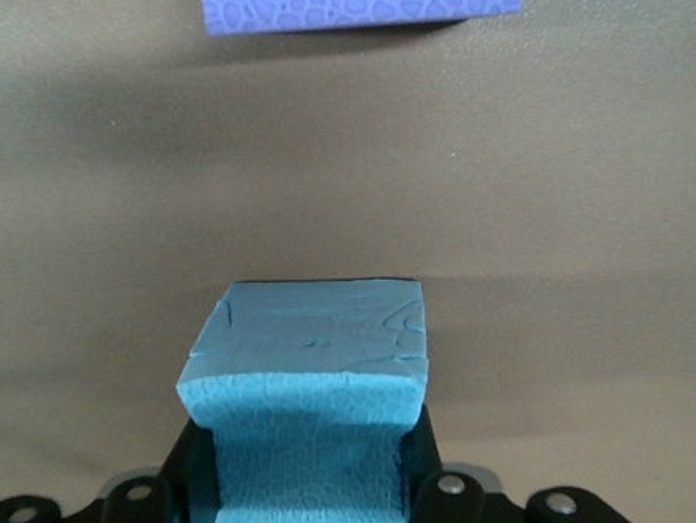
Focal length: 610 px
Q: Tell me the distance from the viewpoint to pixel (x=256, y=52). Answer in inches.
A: That's 6.4 inches.
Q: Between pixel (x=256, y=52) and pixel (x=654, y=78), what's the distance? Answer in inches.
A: That's roughly 4.2 inches.
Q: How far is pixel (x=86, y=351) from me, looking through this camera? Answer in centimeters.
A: 19.7 centimeters.
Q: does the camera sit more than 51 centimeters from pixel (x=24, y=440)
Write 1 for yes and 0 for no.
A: 0
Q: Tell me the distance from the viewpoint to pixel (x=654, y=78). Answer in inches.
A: Roughly 6.3 inches from the viewpoint.
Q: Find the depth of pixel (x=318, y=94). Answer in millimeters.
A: Its depth is about 166 millimeters.
